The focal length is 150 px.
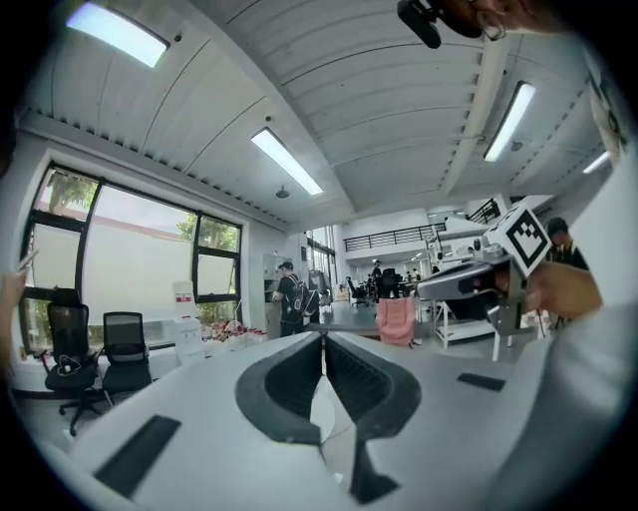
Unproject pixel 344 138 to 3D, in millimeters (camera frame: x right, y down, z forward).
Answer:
(294, -1497, 1583)

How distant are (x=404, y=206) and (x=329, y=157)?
2.040 m

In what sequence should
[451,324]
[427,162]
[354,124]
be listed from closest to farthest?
1. [354,124]
2. [427,162]
3. [451,324]

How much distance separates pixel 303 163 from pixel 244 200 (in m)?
1.541

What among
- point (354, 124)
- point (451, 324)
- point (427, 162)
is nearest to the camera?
point (354, 124)

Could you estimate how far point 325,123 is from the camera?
1.366m

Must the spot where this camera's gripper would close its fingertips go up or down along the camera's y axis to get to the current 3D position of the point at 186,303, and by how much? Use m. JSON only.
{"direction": "down", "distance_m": 0.552}

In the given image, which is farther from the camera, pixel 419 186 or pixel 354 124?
pixel 419 186

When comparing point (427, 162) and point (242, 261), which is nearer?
point (427, 162)

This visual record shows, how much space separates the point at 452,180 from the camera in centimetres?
205.8

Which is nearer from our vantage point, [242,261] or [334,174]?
[334,174]

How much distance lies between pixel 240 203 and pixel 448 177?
4.090m

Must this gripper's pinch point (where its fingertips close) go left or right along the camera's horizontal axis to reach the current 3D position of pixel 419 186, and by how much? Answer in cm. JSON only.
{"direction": "right", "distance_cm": 200.6}

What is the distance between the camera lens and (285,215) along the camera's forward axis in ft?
12.046

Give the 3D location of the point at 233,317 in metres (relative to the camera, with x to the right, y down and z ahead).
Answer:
(-1.779, 1.232, 2.707)

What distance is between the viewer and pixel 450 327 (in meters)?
2.269

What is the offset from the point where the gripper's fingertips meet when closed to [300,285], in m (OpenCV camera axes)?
(-0.310, 0.367, 2.087)

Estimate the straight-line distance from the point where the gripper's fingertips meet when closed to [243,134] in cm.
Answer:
215.0

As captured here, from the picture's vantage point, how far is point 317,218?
3756 mm

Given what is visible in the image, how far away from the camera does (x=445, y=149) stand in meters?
1.565

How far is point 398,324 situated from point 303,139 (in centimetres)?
306.3

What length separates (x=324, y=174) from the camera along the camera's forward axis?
2.255 m

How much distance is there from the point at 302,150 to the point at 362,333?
331.6cm

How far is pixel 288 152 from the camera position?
52.77 inches

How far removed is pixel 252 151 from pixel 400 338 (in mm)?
3476

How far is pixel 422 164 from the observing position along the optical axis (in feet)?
6.458

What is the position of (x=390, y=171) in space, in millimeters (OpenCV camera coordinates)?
(1173, -1465, 2211)
